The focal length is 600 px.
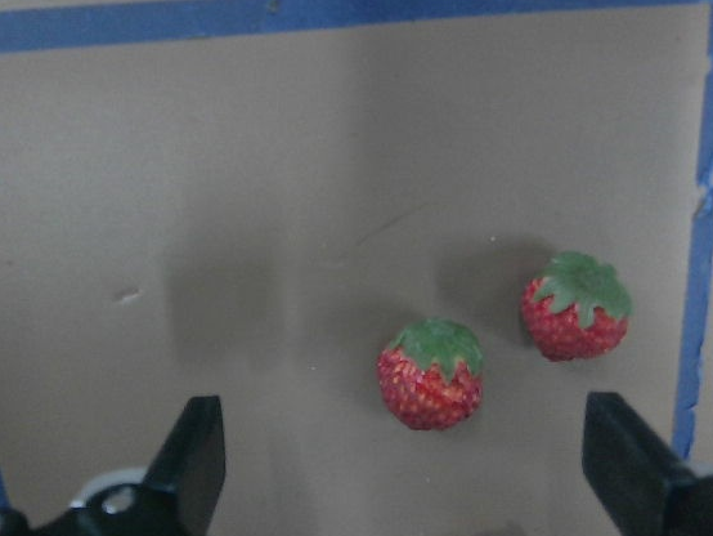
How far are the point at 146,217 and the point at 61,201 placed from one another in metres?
0.022

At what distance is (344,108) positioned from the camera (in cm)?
17.0

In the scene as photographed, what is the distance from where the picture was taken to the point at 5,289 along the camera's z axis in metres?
0.165

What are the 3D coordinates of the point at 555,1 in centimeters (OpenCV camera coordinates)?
(5.7, -7.7, 17.3)

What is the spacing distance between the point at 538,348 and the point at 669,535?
0.102 metres

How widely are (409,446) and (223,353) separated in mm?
72

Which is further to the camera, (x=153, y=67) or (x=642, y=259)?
(x=642, y=259)

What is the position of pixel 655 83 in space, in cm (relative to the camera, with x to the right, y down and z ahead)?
(9.3, -5.8, 18.6)

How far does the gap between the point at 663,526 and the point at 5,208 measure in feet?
0.551

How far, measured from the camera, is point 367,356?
0.194 meters

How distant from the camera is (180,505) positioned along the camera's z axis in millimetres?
111

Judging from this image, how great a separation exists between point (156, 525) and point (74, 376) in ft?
0.321

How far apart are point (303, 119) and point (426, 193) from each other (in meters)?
0.043

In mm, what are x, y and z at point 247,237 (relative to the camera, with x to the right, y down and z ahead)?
(-31, -9, 175)

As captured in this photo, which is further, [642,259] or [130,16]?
[642,259]

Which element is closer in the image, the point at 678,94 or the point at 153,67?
the point at 153,67

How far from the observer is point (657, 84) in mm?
187

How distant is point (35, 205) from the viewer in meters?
0.161

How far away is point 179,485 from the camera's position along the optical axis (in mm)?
110

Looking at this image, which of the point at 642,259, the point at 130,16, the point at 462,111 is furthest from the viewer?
the point at 642,259

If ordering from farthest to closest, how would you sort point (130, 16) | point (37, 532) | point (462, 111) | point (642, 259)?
1. point (642, 259)
2. point (462, 111)
3. point (130, 16)
4. point (37, 532)

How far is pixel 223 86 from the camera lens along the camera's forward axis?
162 mm

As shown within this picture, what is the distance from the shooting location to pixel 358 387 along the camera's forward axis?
0.643 ft
